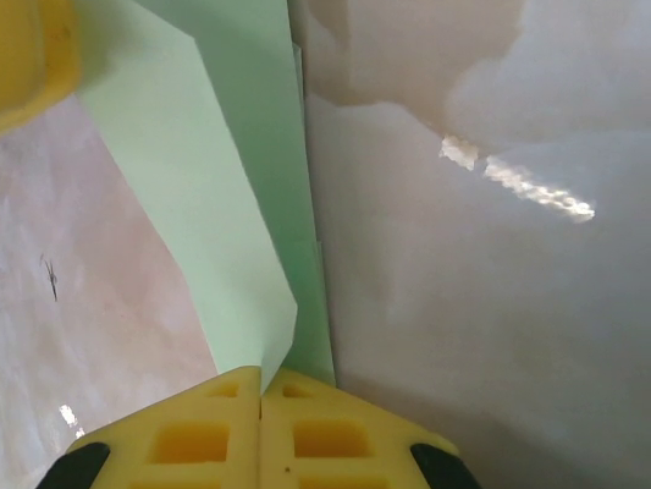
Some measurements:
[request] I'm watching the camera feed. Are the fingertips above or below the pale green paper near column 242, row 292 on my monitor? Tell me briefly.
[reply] In the photo, the fingertips are below the pale green paper near column 242, row 292.
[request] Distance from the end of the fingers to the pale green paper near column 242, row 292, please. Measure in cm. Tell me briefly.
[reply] The pale green paper near column 242, row 292 sits 1.9 cm from the gripper's fingertips.
